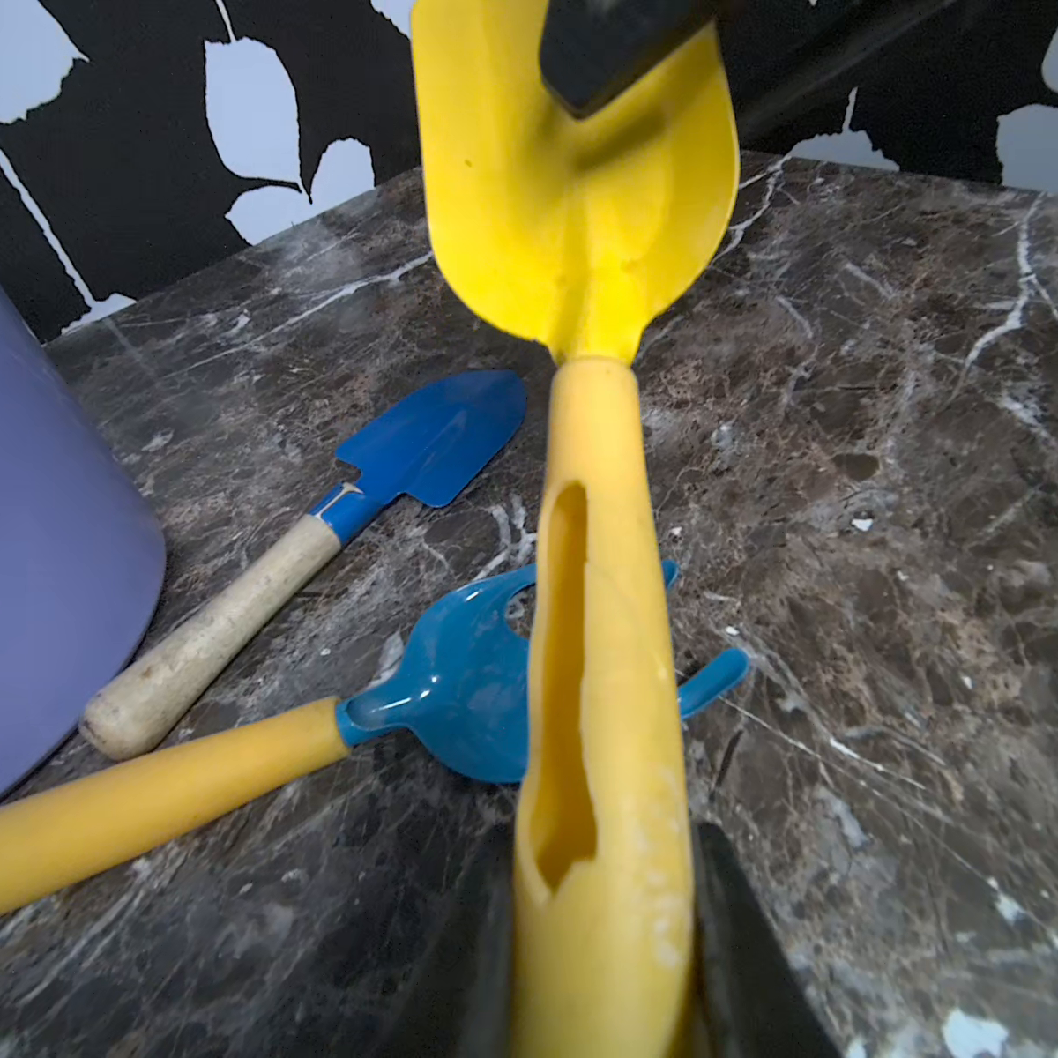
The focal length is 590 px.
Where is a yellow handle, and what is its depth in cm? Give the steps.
Position in the image: (69, 831)
Endpoints: (114, 766), (149, 849)
Size in the image = √((149 − 114)² + (849 − 766)²) = 90 px
Real size ≈ 2.3 cm
Depth = focal length × real size / size in the image = 590 × 2.3 / 90 = 15.1 cm
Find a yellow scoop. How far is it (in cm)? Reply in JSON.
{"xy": [580, 214], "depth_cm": 13.2}
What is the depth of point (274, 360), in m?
0.342
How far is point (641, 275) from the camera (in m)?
0.129
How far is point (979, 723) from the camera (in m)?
0.170
